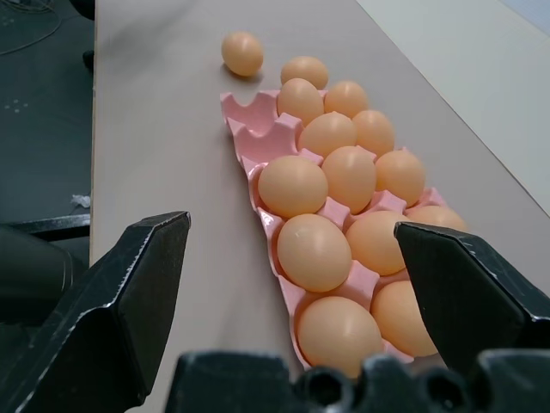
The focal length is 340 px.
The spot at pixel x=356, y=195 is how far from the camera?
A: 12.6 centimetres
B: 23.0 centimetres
B
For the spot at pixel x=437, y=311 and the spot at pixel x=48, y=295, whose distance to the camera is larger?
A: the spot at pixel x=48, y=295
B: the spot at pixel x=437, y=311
A
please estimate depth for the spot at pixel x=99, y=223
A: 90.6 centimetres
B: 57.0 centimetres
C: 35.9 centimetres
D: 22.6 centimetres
D
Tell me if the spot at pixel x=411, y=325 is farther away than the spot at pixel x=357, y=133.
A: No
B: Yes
A
